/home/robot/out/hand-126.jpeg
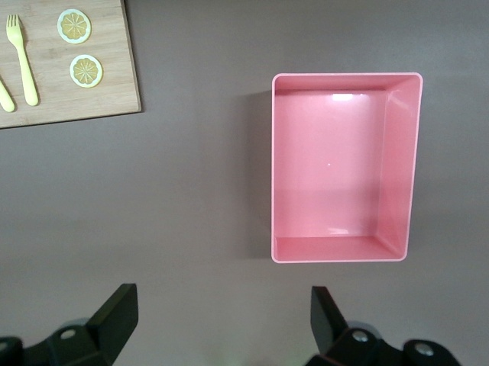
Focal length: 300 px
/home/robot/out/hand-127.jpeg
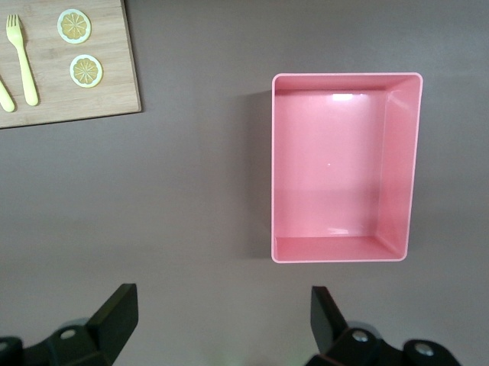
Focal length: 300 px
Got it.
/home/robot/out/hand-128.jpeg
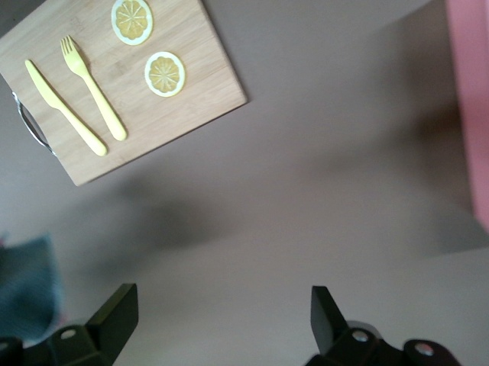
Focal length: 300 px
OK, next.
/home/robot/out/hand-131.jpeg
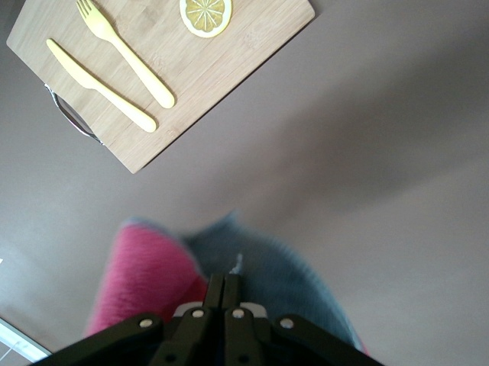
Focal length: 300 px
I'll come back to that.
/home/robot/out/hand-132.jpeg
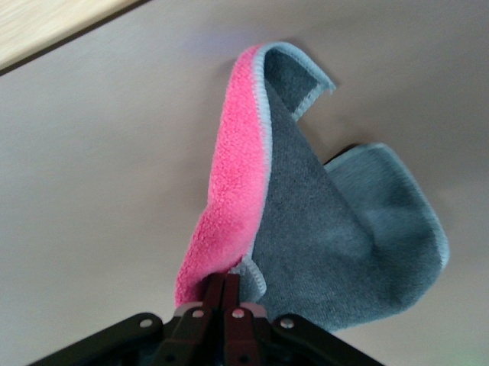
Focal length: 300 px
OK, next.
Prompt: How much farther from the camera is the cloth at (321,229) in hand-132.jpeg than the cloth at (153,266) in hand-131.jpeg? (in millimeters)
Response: 42 mm

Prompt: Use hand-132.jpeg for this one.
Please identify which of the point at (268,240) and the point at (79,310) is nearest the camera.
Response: The point at (268,240)

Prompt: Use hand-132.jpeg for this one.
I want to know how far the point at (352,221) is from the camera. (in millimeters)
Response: 209 mm

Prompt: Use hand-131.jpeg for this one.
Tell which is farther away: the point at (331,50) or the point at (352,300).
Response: The point at (352,300)

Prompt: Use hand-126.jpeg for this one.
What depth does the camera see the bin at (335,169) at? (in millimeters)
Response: 594 mm

